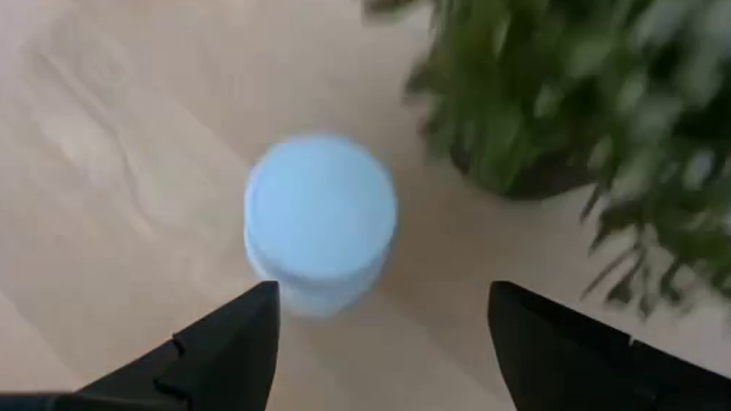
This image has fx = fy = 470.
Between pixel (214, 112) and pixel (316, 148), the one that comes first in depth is pixel (316, 148).
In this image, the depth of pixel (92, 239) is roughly 16.5 centimetres.
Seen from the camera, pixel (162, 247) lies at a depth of 16.9 centimetres.
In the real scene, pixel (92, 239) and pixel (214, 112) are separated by 6.9 centimetres, point to point.
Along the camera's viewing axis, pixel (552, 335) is 7.7 centimetres out.
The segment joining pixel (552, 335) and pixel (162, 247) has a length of 14.1 centimetres.
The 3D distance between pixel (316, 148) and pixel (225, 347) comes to 5.6 centimetres.
